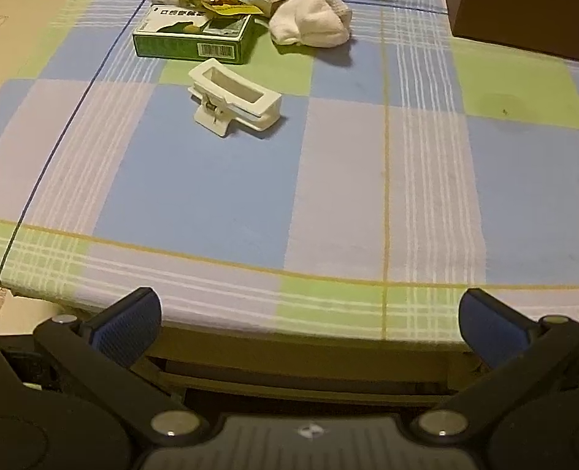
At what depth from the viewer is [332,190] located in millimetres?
348

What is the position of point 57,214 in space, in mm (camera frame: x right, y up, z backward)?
(-186, 13, -335)

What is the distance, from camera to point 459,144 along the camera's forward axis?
37.2 centimetres

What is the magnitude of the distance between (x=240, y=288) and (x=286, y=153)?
0.122 m

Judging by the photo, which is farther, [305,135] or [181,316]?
[305,135]

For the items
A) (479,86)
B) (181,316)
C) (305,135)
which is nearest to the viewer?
(181,316)

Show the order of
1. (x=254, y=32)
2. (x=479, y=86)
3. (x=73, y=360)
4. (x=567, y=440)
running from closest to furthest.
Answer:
(x=567, y=440)
(x=73, y=360)
(x=479, y=86)
(x=254, y=32)

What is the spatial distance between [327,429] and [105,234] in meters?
0.302

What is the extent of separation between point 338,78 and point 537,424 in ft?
1.299

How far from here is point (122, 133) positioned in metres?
0.377

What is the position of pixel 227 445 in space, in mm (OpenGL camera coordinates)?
(-9, -30, -60)

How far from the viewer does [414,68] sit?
1.385ft

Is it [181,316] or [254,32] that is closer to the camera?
[181,316]

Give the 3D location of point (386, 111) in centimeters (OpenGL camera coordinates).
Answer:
(8.6, 10.9, -39.1)

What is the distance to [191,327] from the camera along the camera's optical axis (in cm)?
30.3

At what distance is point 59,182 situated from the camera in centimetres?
35.0

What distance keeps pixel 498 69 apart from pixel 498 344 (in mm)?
410

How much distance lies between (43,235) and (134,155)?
102 millimetres

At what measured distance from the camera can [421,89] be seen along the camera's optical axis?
406 millimetres

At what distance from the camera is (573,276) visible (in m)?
0.308

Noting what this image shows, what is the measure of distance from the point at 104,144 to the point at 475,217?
12.34 inches

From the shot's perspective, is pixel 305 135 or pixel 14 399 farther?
pixel 305 135

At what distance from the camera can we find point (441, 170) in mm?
358
